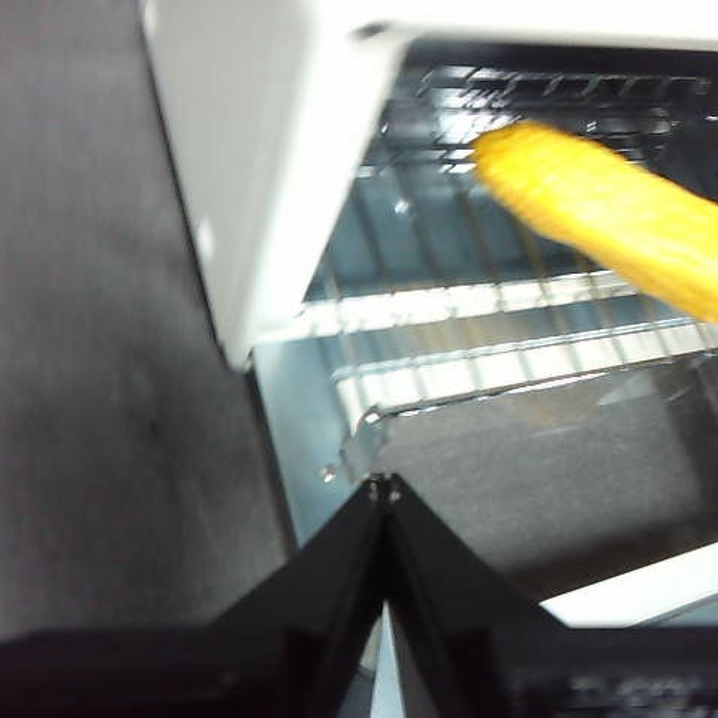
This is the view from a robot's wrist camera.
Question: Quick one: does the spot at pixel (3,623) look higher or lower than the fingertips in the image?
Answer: lower

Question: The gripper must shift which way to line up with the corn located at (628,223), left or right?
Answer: right

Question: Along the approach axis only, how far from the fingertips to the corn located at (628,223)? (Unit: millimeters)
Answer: 131

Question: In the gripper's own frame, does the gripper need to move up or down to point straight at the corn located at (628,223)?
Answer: up

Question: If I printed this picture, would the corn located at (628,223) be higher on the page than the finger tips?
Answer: yes

